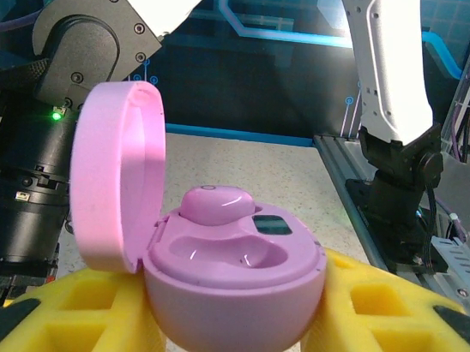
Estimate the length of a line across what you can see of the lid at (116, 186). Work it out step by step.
Actual size ≈ 3.5 cm
Edge pixels: (112, 271), (122, 81)
Size in the image = √((122 − 112)² + (271 − 81)²) = 190 px
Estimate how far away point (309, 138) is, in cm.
76.2
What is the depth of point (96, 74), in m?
0.20
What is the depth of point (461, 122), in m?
0.69
